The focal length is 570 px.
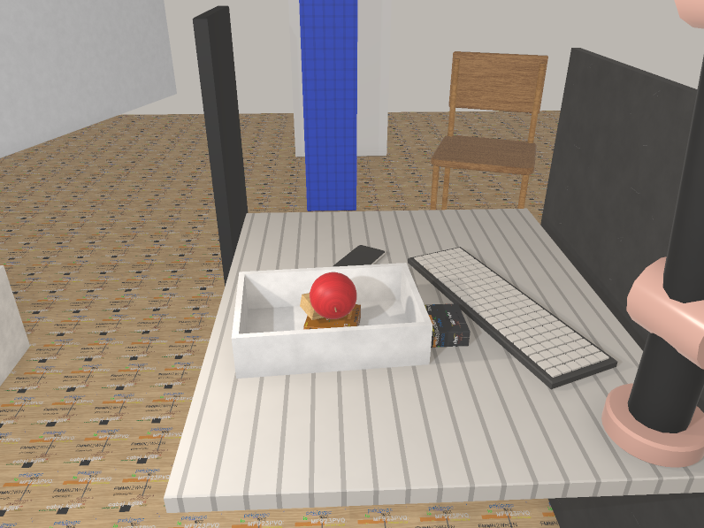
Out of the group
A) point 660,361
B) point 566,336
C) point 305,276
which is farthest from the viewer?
point 305,276

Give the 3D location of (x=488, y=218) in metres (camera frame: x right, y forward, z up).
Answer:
(0.334, 1.396, 0.110)

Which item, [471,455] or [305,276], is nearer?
[471,455]

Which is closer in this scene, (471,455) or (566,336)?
(471,455)

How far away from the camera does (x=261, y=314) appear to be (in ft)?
3.34

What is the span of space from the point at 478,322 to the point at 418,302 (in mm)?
138

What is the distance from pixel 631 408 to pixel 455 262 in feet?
1.58

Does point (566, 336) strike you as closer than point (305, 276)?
Yes

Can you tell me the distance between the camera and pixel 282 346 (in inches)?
33.42

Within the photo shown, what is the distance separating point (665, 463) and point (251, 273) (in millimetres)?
678

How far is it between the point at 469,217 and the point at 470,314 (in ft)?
1.50

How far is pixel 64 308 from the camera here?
7.457 ft

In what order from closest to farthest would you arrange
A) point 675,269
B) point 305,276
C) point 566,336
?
point 675,269
point 566,336
point 305,276

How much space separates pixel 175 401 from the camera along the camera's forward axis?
1.80 meters

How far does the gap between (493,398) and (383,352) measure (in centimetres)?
17.5

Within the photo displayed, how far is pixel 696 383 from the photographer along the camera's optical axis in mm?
685

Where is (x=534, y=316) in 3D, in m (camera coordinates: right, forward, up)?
(0.317, 0.989, -0.091)

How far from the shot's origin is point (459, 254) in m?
1.20

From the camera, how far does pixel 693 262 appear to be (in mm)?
613

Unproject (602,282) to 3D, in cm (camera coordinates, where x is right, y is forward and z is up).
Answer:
(51.0, 116.0, -3.8)

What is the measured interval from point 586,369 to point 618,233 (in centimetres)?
34.9

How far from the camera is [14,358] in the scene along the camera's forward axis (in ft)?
6.37

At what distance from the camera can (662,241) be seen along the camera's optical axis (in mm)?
949
